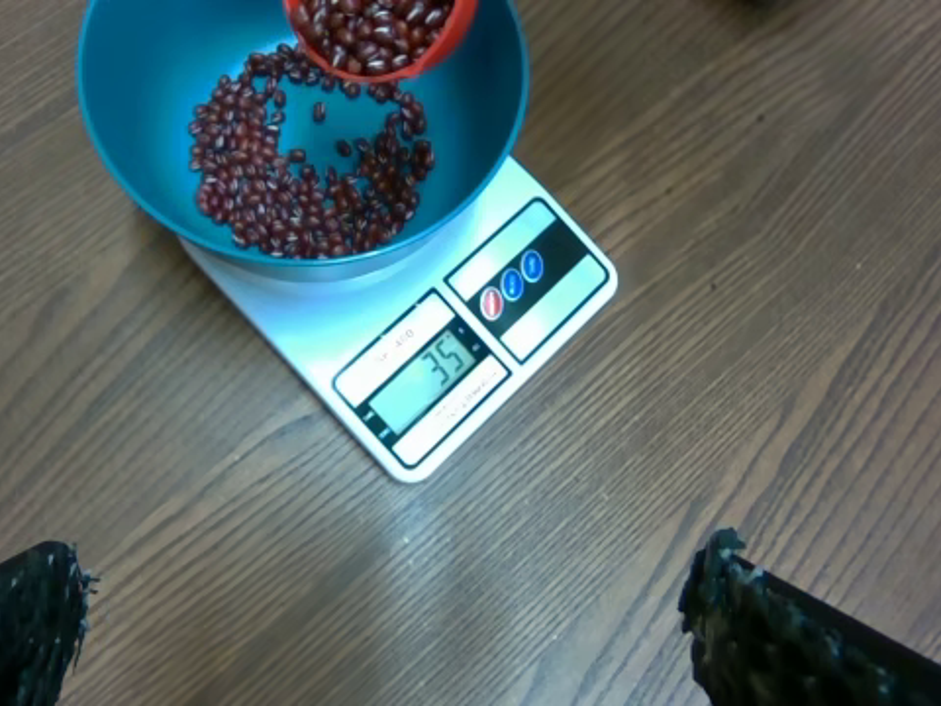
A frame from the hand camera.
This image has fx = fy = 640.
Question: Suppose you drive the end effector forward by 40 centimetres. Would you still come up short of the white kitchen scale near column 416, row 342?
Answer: no

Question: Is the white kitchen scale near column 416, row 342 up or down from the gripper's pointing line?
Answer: down

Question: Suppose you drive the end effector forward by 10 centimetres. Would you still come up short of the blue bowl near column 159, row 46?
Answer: yes

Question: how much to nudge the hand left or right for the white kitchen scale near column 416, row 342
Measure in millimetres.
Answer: 10 millimetres right

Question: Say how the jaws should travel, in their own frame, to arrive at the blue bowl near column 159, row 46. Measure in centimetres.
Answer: 10.0 centimetres left / 7.2 centimetres up / 23.0 centimetres forward

